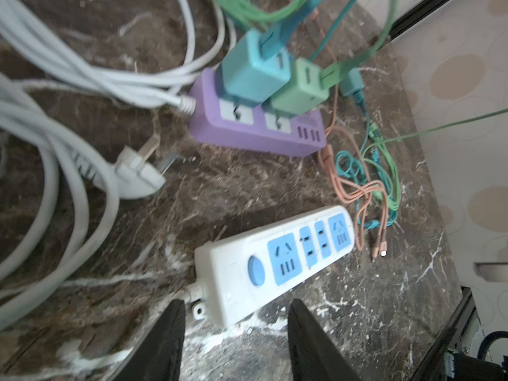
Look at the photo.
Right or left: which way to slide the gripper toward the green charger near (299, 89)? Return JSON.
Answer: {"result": "right"}
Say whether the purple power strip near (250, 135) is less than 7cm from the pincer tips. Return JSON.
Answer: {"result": false}
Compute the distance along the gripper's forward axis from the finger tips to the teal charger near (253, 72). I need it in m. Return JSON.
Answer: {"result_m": 0.101}
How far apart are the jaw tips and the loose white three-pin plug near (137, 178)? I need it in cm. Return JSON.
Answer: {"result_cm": 9.0}
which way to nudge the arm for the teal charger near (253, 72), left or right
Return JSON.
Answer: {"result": "right"}
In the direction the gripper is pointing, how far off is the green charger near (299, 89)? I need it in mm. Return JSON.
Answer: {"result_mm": 121}
